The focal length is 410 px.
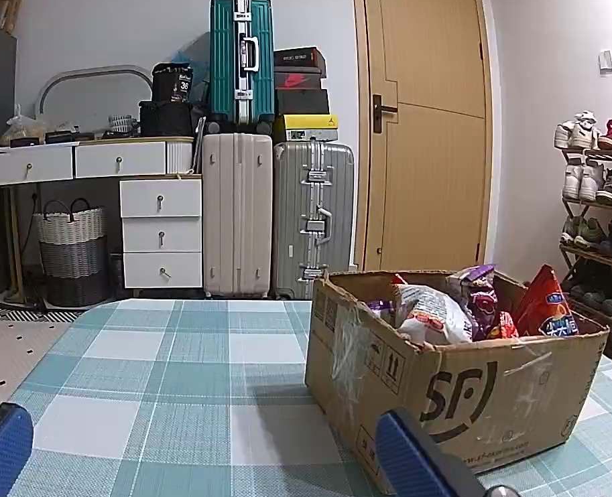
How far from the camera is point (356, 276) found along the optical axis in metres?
0.39

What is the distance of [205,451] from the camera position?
282 mm

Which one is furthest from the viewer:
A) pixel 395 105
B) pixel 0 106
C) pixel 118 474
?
pixel 395 105

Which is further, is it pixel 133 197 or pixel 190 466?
pixel 133 197

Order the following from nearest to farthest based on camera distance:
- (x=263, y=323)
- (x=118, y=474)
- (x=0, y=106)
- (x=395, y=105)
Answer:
(x=118, y=474), (x=263, y=323), (x=0, y=106), (x=395, y=105)

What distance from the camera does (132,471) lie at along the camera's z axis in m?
0.24

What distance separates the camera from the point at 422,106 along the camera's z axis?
8.239 feet

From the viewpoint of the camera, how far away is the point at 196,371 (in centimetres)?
41.0

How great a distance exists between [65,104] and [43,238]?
831mm

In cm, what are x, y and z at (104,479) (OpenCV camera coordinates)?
(-13.4, 16.2, 23.0)

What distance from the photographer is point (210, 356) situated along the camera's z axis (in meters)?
0.45

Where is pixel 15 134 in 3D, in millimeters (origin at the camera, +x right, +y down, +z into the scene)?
(-1396, -616, 1626)

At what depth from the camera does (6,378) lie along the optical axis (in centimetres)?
110.3

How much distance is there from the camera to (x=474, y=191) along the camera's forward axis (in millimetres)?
2724

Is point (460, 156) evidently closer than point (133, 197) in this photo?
No

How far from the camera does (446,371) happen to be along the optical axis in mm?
229

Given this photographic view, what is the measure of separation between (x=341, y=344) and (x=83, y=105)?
2280 mm

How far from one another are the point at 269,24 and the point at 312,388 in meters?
1.90

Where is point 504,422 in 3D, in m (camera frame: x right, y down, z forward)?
(0.152, 0.117, 0.257)

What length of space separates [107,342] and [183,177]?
149.3cm

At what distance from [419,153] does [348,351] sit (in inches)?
97.52

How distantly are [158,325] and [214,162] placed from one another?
4.703 ft
